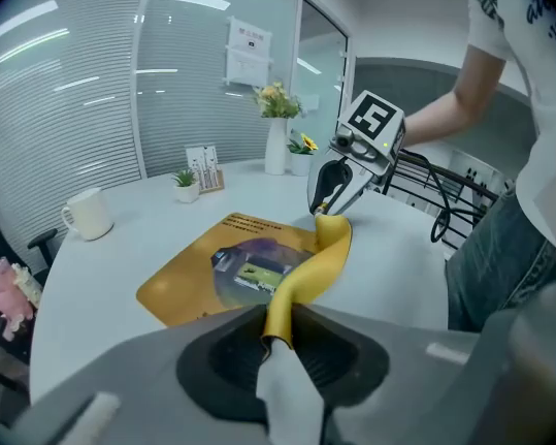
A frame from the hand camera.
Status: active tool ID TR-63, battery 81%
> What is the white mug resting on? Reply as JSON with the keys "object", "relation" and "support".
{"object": "white mug", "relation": "on", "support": "white table"}
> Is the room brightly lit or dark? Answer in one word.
Bright
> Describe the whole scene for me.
A white table holds a printed mat, a mug, a small potted plant and some flowers, with a glass partition behind it. A bendy yellow strip is stretched between the gripper at the bottom of the view and another gripper with a black-and-white square marker. A person in a white top and jeans stands on the right.
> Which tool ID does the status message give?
The active tool ID is TR-63.
> How far back from the lens is point (330, 176)? Reply in plain English.
I'd say 26 cm.
